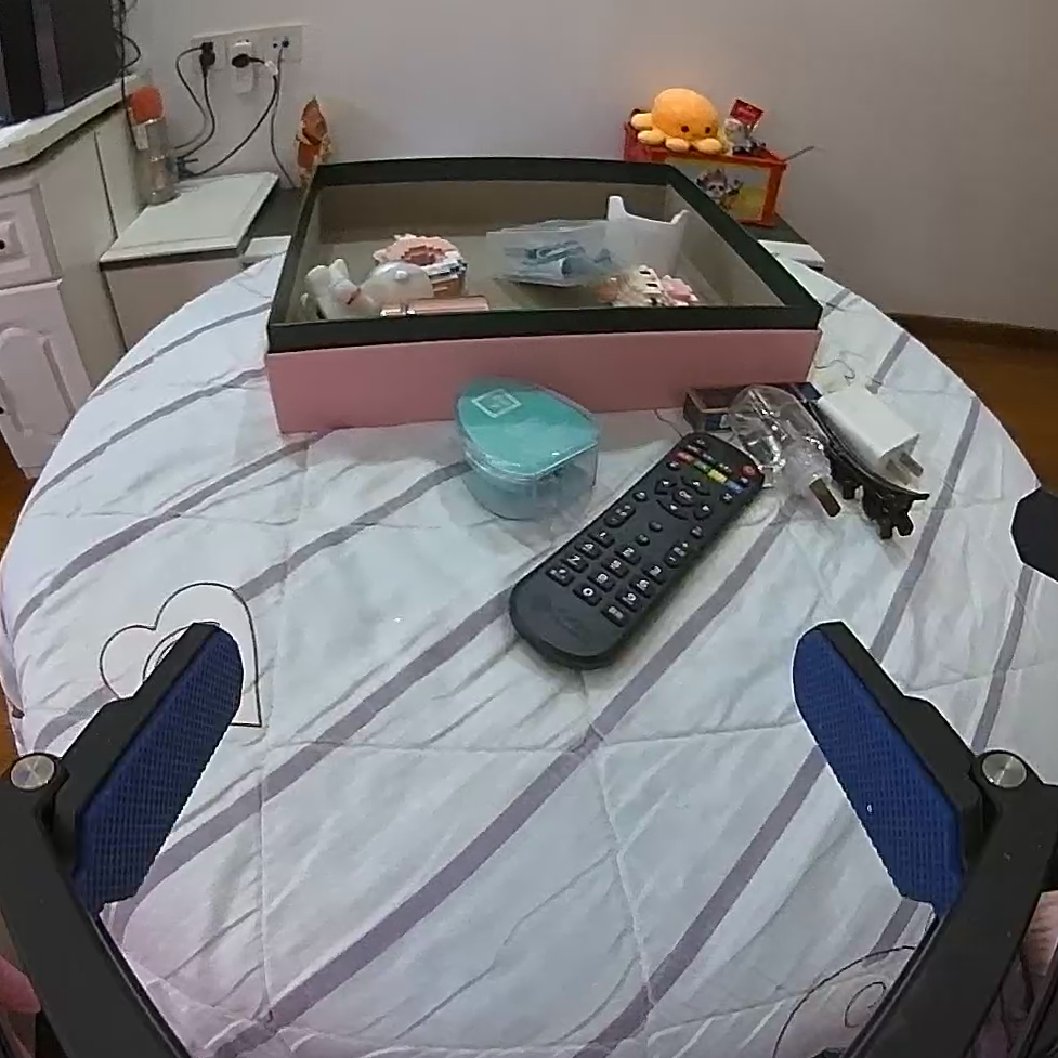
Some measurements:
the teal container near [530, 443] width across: 2.2 inches
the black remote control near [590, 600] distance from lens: 9.3 inches
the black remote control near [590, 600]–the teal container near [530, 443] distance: 2.9 inches
